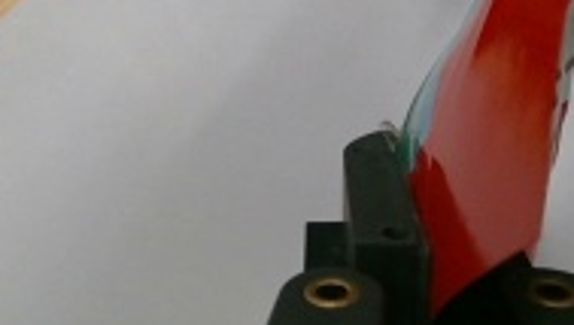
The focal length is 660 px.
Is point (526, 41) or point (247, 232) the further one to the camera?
point (247, 232)

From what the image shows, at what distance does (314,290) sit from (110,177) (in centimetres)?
29.7

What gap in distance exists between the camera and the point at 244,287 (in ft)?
1.021

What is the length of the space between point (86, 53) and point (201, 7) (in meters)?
0.077

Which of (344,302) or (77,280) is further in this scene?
(77,280)

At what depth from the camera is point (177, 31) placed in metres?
0.417

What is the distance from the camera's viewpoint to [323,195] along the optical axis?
33.3cm

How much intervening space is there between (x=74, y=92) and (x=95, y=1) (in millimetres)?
80

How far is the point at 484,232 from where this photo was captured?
0.077 metres

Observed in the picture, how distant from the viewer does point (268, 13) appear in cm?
41.6

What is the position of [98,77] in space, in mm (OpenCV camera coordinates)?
(-112, -51, 403)

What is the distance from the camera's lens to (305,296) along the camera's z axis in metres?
0.076

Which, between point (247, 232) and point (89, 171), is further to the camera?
point (89, 171)

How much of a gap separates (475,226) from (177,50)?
1.145 ft

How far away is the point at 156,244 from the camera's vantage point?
0.331 metres

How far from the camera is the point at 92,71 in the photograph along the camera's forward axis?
40.7 centimetres

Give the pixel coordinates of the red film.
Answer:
(493, 110)

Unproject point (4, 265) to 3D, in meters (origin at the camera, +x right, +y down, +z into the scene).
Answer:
(-0.139, 0.051, 0.337)
